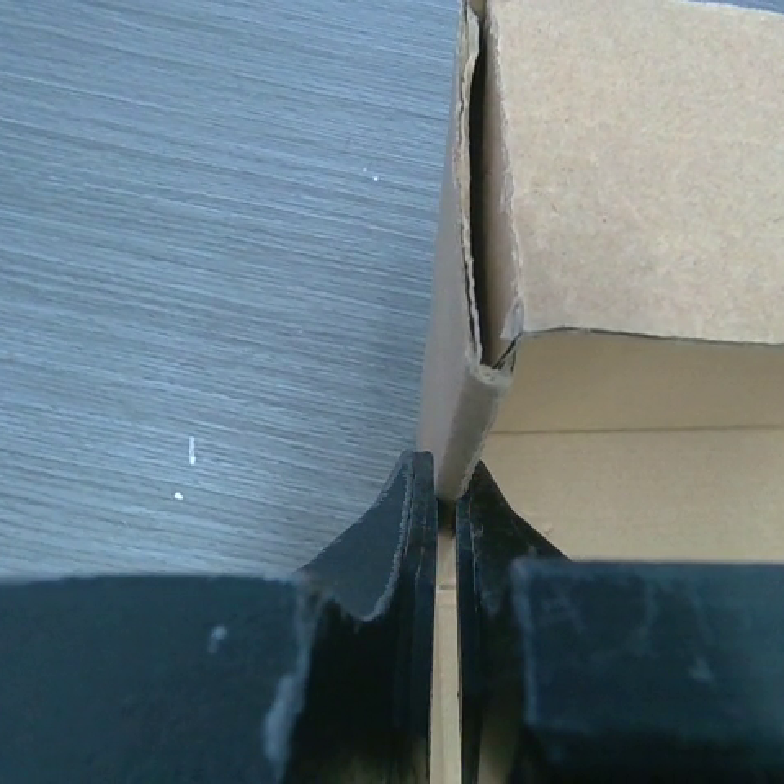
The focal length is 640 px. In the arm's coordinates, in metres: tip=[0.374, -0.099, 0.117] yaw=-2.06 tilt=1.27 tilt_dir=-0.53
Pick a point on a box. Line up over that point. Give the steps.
Box: at (729, 301)
Where the gripper would land: (446, 474)
Gap right in the picture ≈ 0.043 m
Gap up in the picture ≈ 0.016 m
Picture right, in the arm's axes = (cos(yaw), sin(yaw)) = (cos(-2.06), sin(-2.06)) = (-0.470, -0.883)
Picture up, in the arm's axes = (-sin(yaw), cos(yaw)) = (0.883, -0.470)
Move = gap right × picture right + gap up × picture up = 0.043 × (-0.470, -0.883) + 0.016 × (0.883, -0.470) = (-0.006, -0.045) m
New position = tip + move = (0.374, -0.099) + (-0.006, -0.045) = (0.368, -0.144) m
Distance to move = √((-0.006)² + (-0.045)²) = 0.045 m
Already lined up (within 0.02 m)? 0.045 ≥ 0.02, so no
